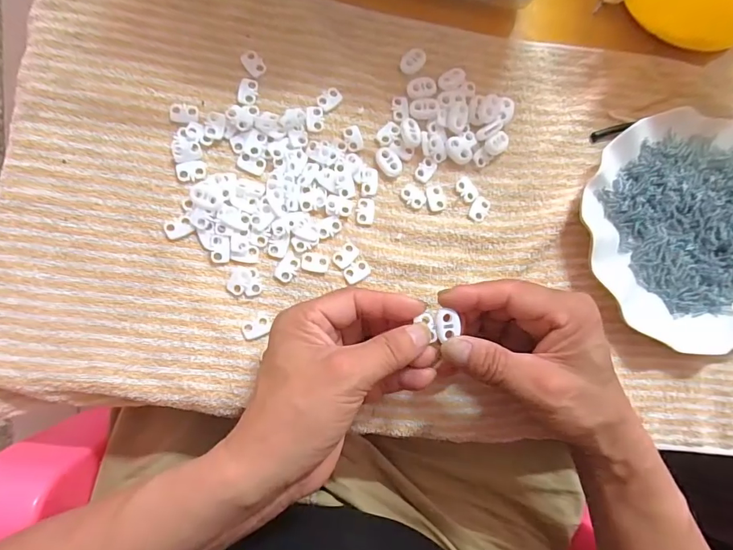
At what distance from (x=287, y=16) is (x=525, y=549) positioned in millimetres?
456

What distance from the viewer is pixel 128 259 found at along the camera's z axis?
282mm

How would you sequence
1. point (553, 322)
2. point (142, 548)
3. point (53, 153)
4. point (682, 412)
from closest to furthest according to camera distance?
point (142, 548) → point (553, 322) → point (53, 153) → point (682, 412)

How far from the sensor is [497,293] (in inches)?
10.03

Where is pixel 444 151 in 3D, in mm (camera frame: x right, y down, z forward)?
(57, -91, 324)

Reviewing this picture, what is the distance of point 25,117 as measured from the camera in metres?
0.279

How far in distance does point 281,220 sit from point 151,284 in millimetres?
95

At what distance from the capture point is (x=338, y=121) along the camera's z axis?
31.7 centimetres

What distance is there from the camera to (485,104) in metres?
0.325

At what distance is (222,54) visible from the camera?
1.009 ft

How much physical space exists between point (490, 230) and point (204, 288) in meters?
0.208

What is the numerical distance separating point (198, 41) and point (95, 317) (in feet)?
0.658

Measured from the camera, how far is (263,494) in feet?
0.687

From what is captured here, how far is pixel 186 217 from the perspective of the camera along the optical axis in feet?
0.944

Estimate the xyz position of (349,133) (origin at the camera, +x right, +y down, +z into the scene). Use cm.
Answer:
(-1.3, -10.1, 31.6)

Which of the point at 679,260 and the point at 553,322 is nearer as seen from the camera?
the point at 553,322

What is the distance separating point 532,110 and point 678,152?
0.393 ft

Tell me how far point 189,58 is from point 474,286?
248mm

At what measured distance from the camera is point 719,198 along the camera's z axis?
1.134ft

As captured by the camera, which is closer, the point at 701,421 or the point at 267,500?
the point at 267,500

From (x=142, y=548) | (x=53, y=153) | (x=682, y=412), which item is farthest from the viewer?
(x=682, y=412)

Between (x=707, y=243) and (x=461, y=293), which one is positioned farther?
(x=707, y=243)

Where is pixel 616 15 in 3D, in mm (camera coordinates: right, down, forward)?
(210, -218, 375)
